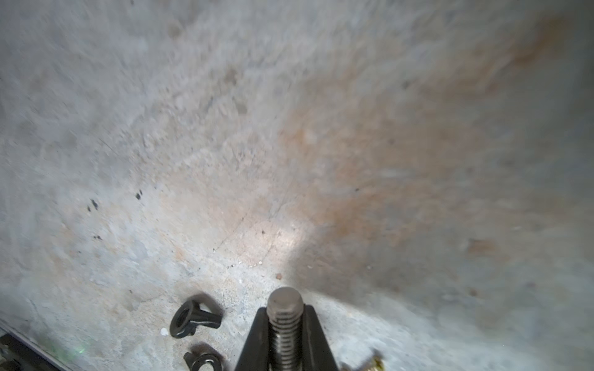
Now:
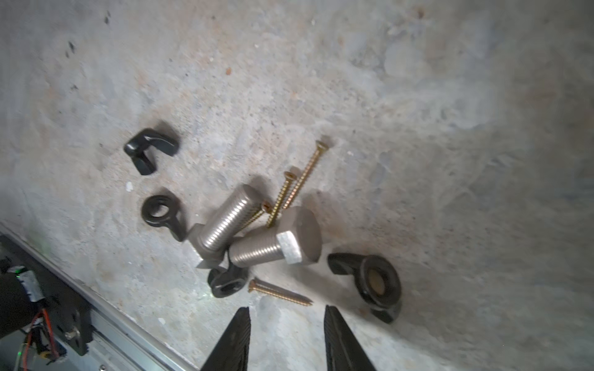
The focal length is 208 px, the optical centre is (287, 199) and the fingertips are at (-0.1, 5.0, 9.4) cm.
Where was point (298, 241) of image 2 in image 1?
out of view
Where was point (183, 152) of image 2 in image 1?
[227, 322]
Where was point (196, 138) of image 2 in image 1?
[242, 316]
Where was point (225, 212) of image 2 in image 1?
out of view
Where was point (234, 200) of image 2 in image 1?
out of view
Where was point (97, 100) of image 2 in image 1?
[126, 255]
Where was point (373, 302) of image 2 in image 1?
out of view
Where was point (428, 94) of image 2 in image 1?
[478, 349]
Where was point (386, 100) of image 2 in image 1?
[439, 342]
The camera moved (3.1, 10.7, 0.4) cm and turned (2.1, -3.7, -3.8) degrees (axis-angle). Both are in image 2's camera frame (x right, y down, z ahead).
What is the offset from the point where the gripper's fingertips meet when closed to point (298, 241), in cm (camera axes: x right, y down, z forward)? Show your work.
Same point in image 1: out of view, so can't triangulate
Estimated depth ≈ 8.7 cm
Right of the camera = (x - centre x) · depth / focal length = (298 - 287) · 8.7 / 208 = 0.5 cm
Down from the camera = (y - centre y) · depth / focal length = (241 - 199) · 8.7 / 208 = 1.8 cm
From the fingertips = (right, down, depth) - fingertips = (0.5, 1.8, 8.7) - (-0.1, 5.0, 9.4) = (0.6, -3.2, -0.7) cm
Between the fingers? no
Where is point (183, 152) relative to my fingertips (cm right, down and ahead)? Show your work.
Same point in image 1: (227, 322)
Lens distortion: small
With the camera's turn undone = (227, 322) rotated by (-2.1, 3.7, 3.8) degrees = (232, 326)
Parallax in y = 326 - 152 = 174 px
Pixels from centre = 326 - 199 = 127 px
Depth = (focal length · move down - pixels from centre · move ahead) / parallax = (208 · 10.7 - 127 · 0.4) / 174 = (2225.6 - 50.8) / 174 = 2174.8 / 174 = 12.5 cm
Right of the camera = (x - centre x) · depth / focal length = (183 - 287) · 12.5 / 208 = -6.2 cm
Down from the camera = (y - centre y) · depth / focal length = (152 - 199) · 12.5 / 208 = -2.8 cm
From the fingertips = (right, down, depth) - fingertips = (-6.2, -2.8, 12.5) - (-0.1, 5.0, 9.4) = (-6.1, -7.8, 3.1) cm
Between the fingers? no
